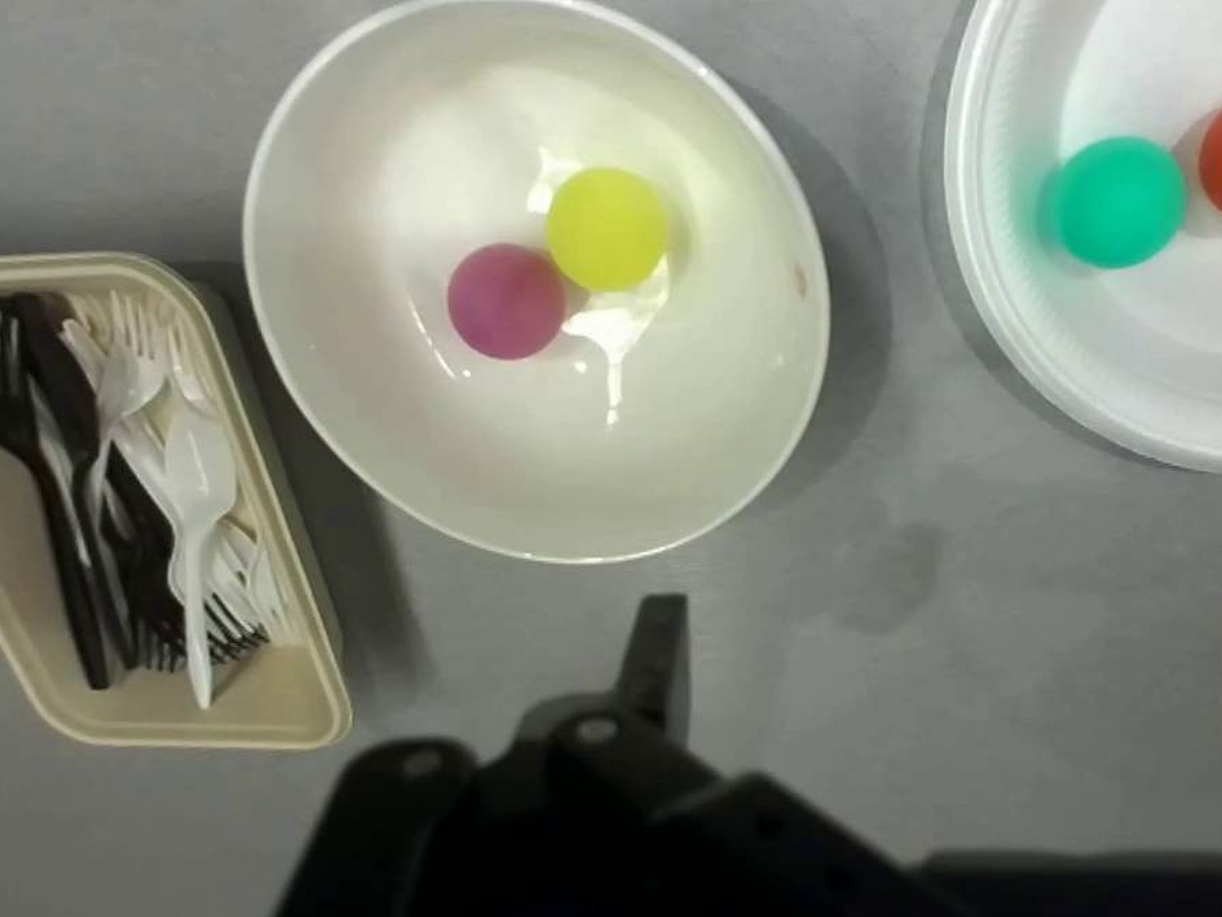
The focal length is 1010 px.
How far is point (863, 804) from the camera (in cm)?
49.8
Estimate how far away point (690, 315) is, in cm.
36.4
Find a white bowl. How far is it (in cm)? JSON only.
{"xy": [570, 456], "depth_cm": 37.6}
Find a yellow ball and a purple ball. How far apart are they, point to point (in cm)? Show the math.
Yellow ball: at (607, 211), depth ≈ 31.6 cm
Purple ball: at (509, 298), depth ≈ 34.4 cm
Gap in the image plane ≈ 4.3 cm
Depth gap = 34.4 - 31.6 = 2.8 cm
Total distance = √(gap in the image plane² + depth gap²) = √(4.3² + 2.8²) = 5.1 cm
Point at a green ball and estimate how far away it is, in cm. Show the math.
Location: (1115, 194)
Edges: (1039, 203), (1186, 203)
Span in the image = 1186 - 1039 = 147 px
True span ≈ 4.6 cm
Distance = focal length × true span / span in the image = 1010 × 4.6 / 147 = 31.6 cm
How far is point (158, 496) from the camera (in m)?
0.444
